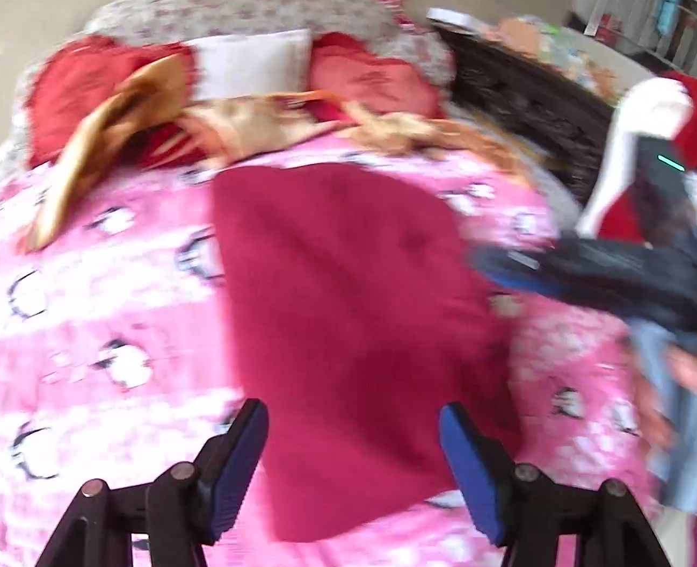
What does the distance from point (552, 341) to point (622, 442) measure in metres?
0.153

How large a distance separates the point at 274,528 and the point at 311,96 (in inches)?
20.53

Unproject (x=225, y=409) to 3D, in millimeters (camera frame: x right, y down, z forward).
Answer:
(-82, 82, 196)

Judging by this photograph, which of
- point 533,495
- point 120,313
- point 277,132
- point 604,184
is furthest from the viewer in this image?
point 604,184

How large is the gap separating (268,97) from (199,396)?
0.467 meters

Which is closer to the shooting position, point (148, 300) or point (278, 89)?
point (148, 300)

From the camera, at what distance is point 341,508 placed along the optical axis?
0.156 m

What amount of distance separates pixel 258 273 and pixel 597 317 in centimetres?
42.9

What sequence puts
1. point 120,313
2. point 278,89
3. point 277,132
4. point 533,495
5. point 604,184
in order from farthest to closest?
point 278,89, point 604,184, point 277,132, point 120,313, point 533,495

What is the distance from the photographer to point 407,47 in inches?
33.18

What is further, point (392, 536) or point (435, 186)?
point (435, 186)

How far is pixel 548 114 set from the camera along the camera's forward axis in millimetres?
848

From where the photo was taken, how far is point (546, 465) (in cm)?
20.8

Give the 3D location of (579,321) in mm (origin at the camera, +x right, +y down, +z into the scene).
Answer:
(292, 39, 339)

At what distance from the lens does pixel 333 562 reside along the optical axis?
140mm

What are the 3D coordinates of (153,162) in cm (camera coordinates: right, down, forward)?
(-20.8, -13.7, 29.3)

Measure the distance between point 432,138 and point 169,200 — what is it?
0.426 metres

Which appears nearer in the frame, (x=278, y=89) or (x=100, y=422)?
(x=100, y=422)

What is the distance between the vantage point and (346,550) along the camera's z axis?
0.146m

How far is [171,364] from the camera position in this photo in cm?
20.6

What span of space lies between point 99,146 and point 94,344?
0.644 ft

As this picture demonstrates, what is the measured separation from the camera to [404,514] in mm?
167

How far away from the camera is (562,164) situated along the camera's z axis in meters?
0.900
